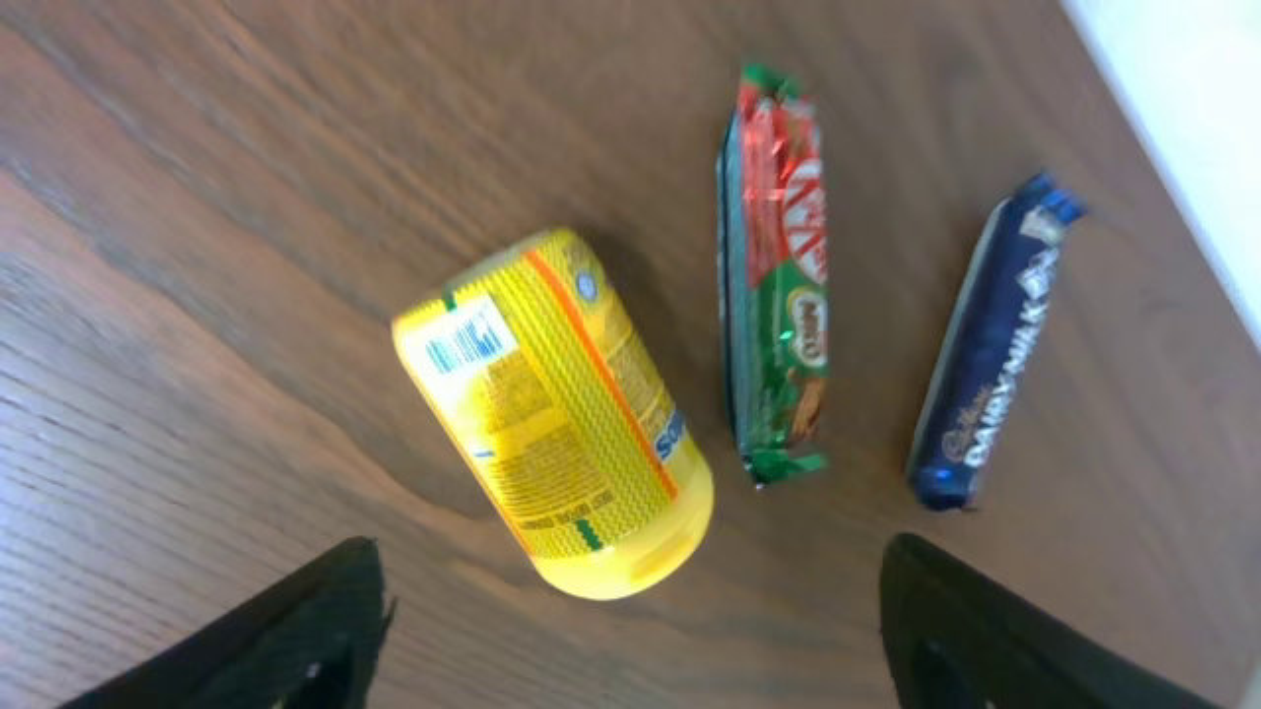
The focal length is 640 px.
Input: With only rightward moves allowed in the camera's view, which of the blue packet at pixel (1005, 296) or the slim red-and-green packet at pixel (773, 219) should be moved to close the gap between them?
Output: The slim red-and-green packet.
Input: Suppose the image is cut down the middle and the two halves trade places. Would the blue packet at pixel (1005, 296) then sit in the right-hand half?
Output: No.
